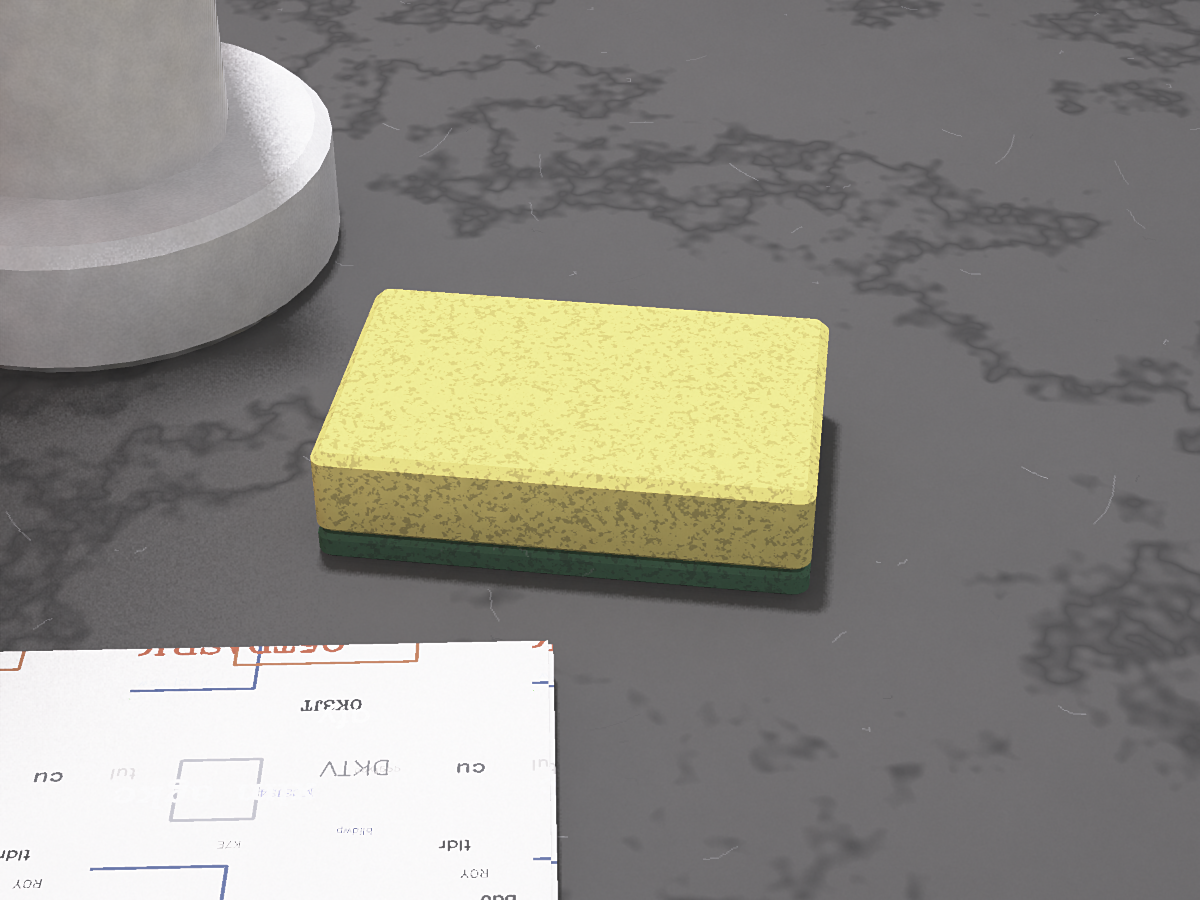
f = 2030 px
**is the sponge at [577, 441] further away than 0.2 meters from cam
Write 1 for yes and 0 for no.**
1

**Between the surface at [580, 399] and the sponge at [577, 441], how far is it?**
0.015 meters.

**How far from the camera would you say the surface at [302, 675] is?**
0.389 meters.

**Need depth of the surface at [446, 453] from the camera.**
0.418 meters.

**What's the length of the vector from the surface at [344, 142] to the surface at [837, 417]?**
0.187 meters.

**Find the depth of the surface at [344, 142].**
0.583 meters.

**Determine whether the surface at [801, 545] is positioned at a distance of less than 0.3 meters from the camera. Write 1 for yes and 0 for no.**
0

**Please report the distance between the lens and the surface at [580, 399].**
0.433 meters.

